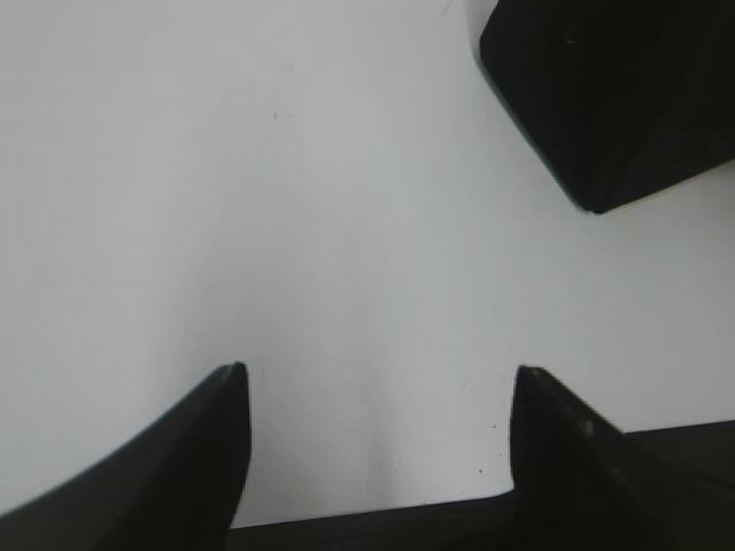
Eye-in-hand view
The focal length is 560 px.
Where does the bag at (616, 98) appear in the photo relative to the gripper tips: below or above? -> above
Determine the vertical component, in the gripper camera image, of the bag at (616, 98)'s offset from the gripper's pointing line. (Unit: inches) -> up 1.6 in
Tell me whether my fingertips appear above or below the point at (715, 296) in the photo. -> below
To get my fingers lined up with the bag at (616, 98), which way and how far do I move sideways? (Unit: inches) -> right 5.5 in
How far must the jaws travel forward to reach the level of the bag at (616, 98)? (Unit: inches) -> 9.4 in
